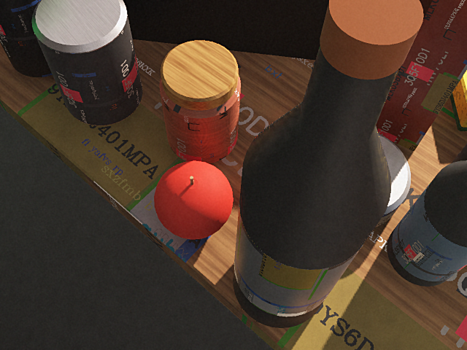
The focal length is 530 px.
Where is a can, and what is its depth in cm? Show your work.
Pixel: (90, 57)
Edges: (49, 67), (134, 50)
Apparent span = √((134 − 49)² + (67 − 50)²) = 87 px
Real span ≈ 7.1 cm
Distance = focal length × real span / apparent span = 530 × 7.1 / 87 = 43.3 cm
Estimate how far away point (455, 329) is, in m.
0.422
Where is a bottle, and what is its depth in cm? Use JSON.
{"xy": [321, 166], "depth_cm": 22.5}
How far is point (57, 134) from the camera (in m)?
0.495
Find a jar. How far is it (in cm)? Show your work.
Pixel: (201, 100)
Edges: (162, 102), (239, 102)
Apparent span = 239 − 162 = 77 px
Real span ≈ 6.1 cm
Distance = focal length × real span / apparent span = 530 × 6.1 / 77 = 42.0 cm
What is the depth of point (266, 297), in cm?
35.4
